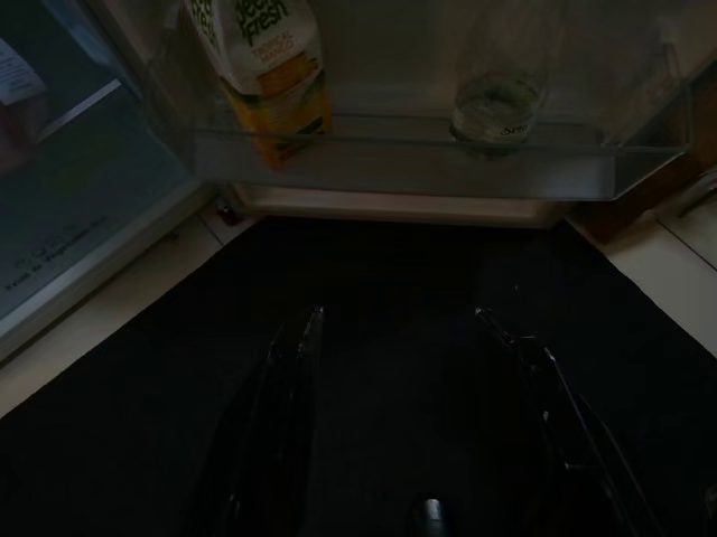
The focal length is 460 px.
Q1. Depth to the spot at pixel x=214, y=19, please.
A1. Approximately 26.5 cm.

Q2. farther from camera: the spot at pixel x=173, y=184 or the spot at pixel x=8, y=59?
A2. The spot at pixel x=173, y=184.

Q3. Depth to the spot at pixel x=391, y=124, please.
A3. Approximately 41.4 cm.

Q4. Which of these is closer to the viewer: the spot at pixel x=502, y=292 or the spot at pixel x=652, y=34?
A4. The spot at pixel x=652, y=34.

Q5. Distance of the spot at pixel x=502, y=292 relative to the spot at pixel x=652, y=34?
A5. Approximately 42.2 cm.

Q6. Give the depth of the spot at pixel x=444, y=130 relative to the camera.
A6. Approximately 41.2 cm.

